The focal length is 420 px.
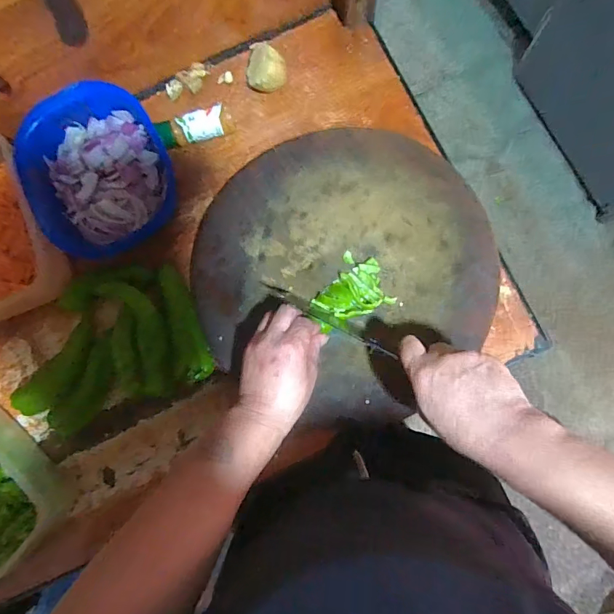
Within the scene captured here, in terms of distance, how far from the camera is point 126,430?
0.537 meters

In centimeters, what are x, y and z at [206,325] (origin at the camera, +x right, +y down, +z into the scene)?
(-12.4, 2.3, 51.4)

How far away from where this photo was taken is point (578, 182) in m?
1.347

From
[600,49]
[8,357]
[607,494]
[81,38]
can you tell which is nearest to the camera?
[607,494]

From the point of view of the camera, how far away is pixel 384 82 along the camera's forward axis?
57.4 cm

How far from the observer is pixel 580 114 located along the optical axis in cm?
133.5

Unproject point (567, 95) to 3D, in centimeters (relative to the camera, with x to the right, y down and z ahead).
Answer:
(83.5, -67.6, 133.3)

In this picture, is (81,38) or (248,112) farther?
(248,112)

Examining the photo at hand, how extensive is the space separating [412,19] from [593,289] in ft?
3.437

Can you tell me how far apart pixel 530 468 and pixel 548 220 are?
1.278 m

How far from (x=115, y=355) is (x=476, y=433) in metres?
0.429

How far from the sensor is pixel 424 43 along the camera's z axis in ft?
4.534

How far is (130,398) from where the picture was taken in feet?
1.756

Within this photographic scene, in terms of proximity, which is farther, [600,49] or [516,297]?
[600,49]

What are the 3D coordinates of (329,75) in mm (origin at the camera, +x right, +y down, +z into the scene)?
(31, -320, 576)

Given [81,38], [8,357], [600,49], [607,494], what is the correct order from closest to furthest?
[607,494], [81,38], [8,357], [600,49]

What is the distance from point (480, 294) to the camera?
1.606ft

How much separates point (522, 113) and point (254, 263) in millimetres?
1299

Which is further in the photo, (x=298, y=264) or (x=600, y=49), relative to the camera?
(x=600, y=49)

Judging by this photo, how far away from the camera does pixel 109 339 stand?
52.9 centimetres

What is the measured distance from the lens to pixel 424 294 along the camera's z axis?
1.614 feet

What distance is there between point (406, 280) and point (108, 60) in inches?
17.40

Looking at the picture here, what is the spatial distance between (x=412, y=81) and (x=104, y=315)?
1302 mm
